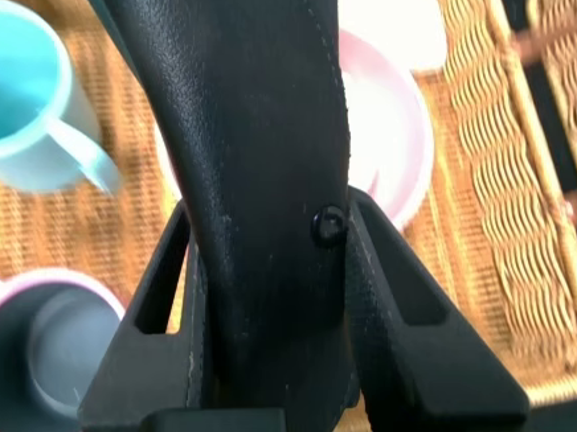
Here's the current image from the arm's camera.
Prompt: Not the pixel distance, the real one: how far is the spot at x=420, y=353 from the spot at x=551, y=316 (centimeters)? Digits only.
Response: 24.8

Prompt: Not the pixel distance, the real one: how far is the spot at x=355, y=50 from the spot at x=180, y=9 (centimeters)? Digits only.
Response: 20.2

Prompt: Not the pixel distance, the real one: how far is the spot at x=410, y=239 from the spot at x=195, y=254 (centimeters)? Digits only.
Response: 24.6

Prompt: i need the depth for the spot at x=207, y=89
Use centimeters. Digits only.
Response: 7.9

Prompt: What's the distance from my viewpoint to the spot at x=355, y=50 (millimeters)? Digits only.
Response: 258

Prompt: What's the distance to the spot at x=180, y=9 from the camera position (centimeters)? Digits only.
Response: 7.4

